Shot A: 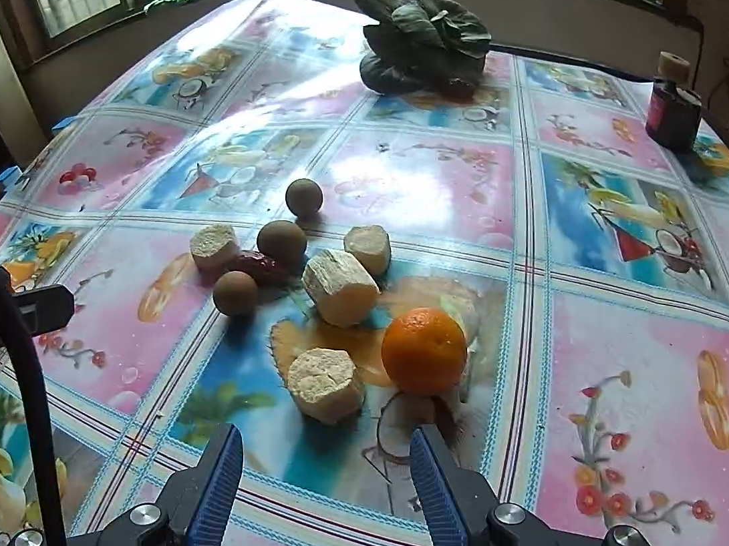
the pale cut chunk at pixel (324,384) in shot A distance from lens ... 15.4cm
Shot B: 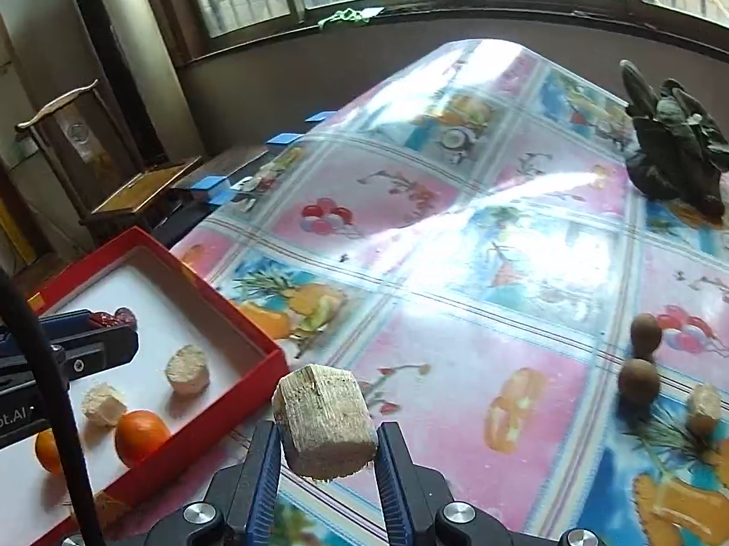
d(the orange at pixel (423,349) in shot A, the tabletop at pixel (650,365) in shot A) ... 11.8cm
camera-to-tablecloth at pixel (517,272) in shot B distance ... 26.1cm
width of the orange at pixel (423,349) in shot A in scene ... 3.3cm
